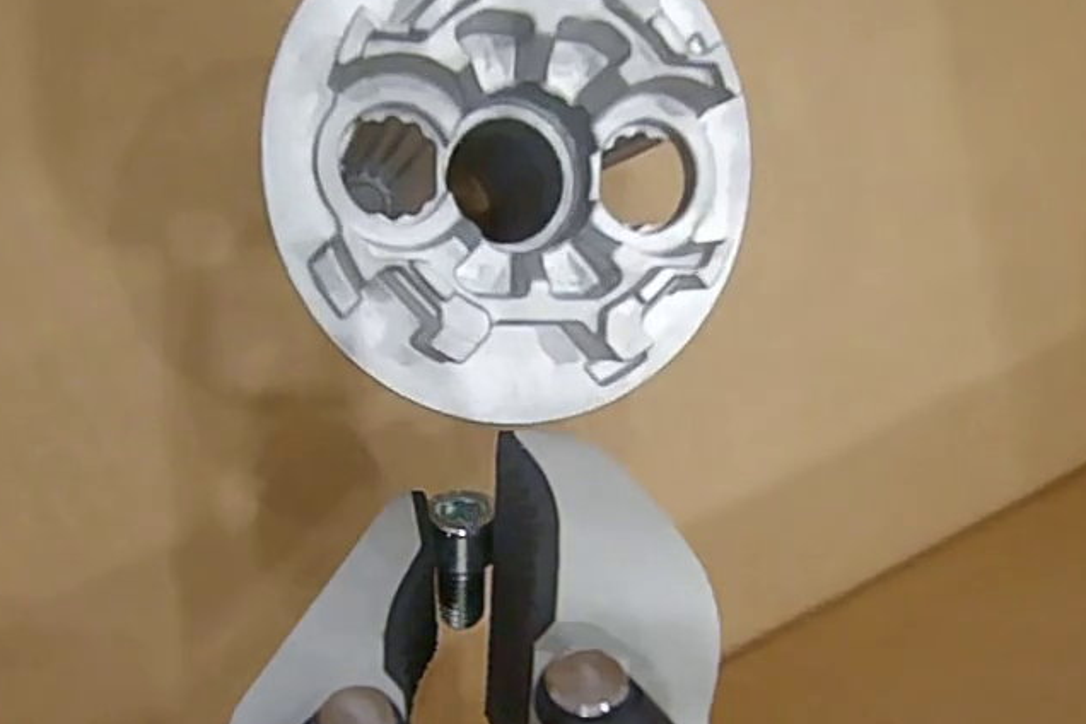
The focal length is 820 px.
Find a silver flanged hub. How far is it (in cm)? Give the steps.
Pixel: (472, 79)
Opposite edges: (263, 157), (748, 157)
Size in the image = 748 − 263 = 485 px
Real size ≈ 5.8 cm
Distance = focal length × real size ÷ size in the image = 820 × 5.8 ÷ 485 = 9.8 cm
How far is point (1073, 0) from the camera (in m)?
0.165
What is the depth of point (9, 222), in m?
0.131
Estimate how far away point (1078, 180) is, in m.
0.177
